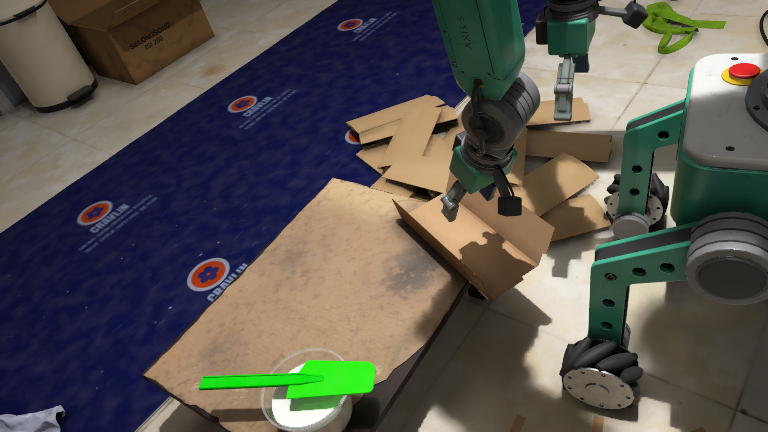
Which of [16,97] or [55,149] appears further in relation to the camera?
[16,97]

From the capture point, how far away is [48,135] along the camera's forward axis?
200.0cm

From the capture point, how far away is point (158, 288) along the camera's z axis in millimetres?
1262

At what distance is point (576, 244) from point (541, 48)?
812 millimetres

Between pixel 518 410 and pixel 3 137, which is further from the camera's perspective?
pixel 3 137

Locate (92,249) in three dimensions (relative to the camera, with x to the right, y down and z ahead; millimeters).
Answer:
(-730, 84, 1427)

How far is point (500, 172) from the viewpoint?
0.74m

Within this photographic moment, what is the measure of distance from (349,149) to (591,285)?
0.88 meters

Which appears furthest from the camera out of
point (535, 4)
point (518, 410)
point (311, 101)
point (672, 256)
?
point (535, 4)

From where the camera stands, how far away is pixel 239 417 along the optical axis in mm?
795

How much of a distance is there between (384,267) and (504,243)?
20.1 cm

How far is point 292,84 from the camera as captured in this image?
6.110 ft

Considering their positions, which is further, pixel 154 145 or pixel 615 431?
pixel 154 145

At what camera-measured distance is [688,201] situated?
66.5cm

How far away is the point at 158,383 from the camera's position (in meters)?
0.88

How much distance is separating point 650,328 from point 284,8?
202.7cm

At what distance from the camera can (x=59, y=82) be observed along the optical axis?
2088mm

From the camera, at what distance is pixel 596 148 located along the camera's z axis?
1263 mm

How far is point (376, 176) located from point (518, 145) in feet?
1.13

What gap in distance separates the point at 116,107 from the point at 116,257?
88.6 cm

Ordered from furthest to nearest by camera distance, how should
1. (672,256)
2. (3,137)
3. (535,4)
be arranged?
(3,137) → (535,4) → (672,256)

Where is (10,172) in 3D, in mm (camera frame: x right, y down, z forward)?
(-1215, -142, 1853)

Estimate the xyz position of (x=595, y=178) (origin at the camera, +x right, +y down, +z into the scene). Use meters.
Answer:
(0.450, -0.080, 1.210)
